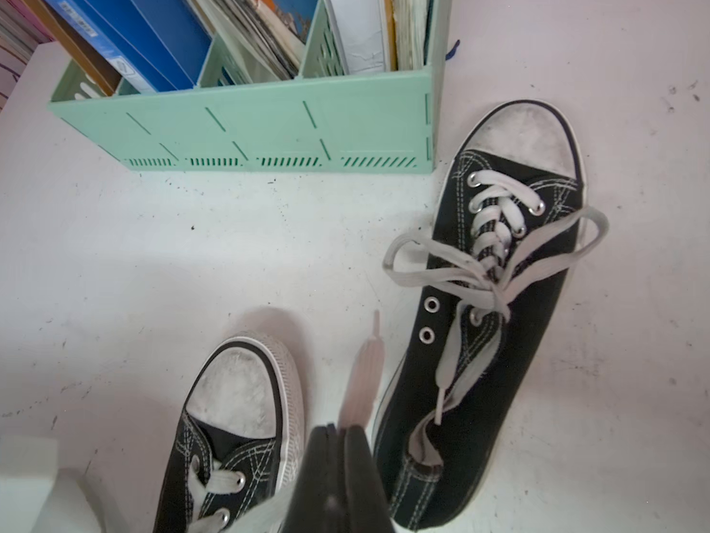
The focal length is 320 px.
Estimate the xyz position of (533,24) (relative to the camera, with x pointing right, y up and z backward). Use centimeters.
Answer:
(15.8, 20.1, -28.9)

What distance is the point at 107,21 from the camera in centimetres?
20.1

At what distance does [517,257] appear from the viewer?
178mm

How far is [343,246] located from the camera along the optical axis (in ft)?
0.85

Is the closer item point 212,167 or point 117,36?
point 117,36

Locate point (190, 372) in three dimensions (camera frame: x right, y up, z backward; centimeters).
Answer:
(-13.2, -7.9, -25.5)

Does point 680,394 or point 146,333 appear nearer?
point 680,394

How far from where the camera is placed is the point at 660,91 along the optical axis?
0.803 feet

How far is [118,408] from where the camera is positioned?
0.851 feet

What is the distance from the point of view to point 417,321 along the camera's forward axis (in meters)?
0.20

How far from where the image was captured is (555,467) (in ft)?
0.61

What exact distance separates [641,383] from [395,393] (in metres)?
0.14

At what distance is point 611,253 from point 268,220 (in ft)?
0.84

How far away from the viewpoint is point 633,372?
194 millimetres

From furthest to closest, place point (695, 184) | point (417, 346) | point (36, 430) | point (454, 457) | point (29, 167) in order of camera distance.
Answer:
1. point (29, 167)
2. point (36, 430)
3. point (695, 184)
4. point (417, 346)
5. point (454, 457)

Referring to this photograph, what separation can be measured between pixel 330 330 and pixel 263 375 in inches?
2.32

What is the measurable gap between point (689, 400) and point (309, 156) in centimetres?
28.4

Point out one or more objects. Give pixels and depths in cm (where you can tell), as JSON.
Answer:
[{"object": "green file rack", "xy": [272, 133], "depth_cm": 25.0}, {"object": "white lace", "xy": [365, 371]}]
